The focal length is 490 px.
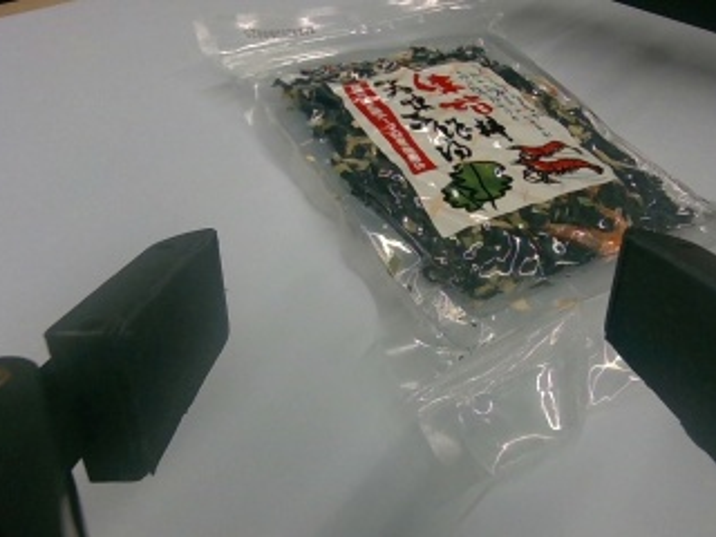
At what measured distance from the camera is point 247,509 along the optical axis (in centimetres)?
14.1

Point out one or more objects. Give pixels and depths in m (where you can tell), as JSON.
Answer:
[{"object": "clear snack bag", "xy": [473, 191]}, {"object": "white label", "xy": [473, 139], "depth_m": 0.232}]

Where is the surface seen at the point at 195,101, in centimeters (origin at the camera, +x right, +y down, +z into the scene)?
(-9.2, -9.5, 28.1)

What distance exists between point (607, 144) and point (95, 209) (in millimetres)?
249

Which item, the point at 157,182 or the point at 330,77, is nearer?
the point at 157,182

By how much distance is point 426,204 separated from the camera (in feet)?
0.662

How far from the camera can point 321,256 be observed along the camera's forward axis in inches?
8.09

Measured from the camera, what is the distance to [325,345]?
0.177 m

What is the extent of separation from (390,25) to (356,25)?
0.081 feet

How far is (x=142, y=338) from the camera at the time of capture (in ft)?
0.232

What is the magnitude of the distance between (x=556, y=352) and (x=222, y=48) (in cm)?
27.9

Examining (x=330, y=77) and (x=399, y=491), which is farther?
(x=330, y=77)

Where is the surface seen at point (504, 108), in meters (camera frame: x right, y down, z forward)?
(0.078, -0.085, 0.252)

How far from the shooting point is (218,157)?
247mm

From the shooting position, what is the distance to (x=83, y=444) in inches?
2.74

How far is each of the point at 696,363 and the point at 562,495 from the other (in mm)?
89

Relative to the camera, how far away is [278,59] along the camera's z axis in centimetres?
31.4

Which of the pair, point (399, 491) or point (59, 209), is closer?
point (399, 491)
